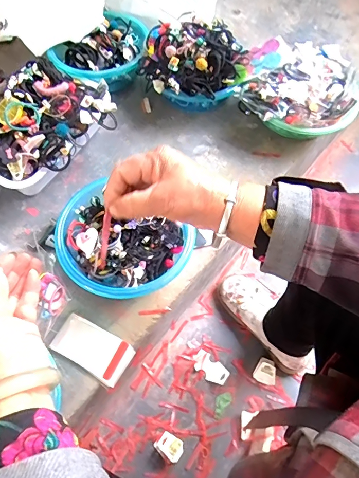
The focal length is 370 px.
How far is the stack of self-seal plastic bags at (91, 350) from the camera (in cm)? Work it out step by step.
Edge pixels: (60, 328), (124, 371)
Physical span ~ 12.3 cm
Span in the image = sqrt((124 - 60)**2 + (371 - 328)**2) = 77 px
Distance from the camera = focal length * physical span / span in the image = 370 * 12.3 / 77 = 59.1 cm
